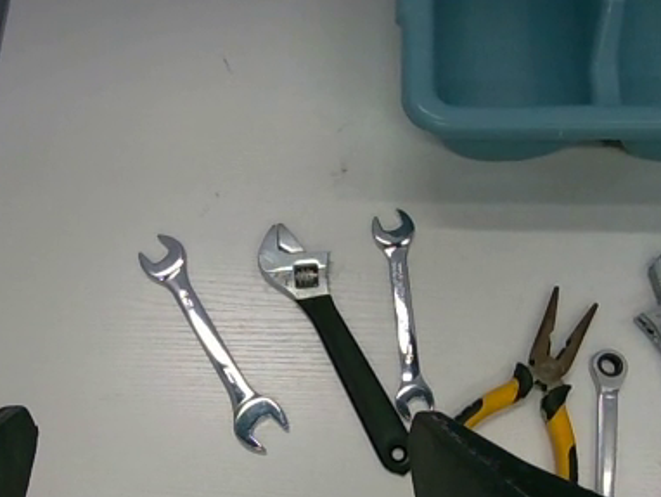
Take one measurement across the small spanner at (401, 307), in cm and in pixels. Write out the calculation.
Real size ~ 12.1 cm
Endpoints: (393, 229), (412, 400)
Size in pixels = sqrt((412 - 393)**2 + (400 - 229)**2) = 172 px
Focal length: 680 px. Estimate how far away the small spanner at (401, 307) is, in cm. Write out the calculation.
Depth = focal length * real size / size in pixels = 680 * 12.1 / 172 = 47.8 cm
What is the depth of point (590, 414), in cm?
43.2
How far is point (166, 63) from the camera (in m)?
0.538
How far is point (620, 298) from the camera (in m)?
0.449
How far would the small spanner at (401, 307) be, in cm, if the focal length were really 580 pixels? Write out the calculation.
Depth = focal length * real size / size in pixels = 580 * 12.1 / 172 = 40.8 cm
